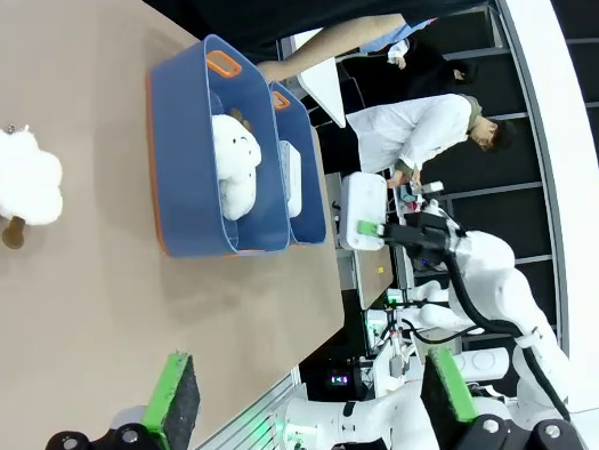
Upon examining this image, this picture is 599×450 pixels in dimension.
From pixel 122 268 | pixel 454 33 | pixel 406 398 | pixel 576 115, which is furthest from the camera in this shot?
pixel 454 33

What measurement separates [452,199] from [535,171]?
1.039 metres

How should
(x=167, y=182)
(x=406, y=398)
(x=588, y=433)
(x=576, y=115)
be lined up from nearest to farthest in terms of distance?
1. (x=167, y=182)
2. (x=406, y=398)
3. (x=588, y=433)
4. (x=576, y=115)

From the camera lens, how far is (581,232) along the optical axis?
12.112 feet

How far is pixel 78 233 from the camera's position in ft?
1.180

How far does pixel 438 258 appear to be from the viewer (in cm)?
73.8

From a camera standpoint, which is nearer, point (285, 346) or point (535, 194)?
point (285, 346)

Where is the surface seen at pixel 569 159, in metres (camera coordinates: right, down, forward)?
(2.899, -0.750, 3.765)

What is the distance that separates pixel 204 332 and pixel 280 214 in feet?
0.684

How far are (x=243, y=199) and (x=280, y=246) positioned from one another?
85 mm

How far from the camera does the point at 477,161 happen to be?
440.6 cm

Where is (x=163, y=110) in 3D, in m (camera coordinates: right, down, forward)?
(-0.165, -0.141, 0.475)

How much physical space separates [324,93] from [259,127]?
1067mm

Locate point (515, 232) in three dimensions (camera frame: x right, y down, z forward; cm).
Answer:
(241.1, 5.8, 420.9)

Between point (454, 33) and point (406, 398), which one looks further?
point (454, 33)

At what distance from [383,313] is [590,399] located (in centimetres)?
334.7

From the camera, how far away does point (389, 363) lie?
2308mm

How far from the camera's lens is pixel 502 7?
419.7cm

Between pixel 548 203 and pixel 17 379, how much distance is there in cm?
477.6

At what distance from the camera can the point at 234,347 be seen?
0.596 m

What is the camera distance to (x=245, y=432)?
32.53 inches

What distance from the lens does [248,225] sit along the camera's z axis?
64.1 cm
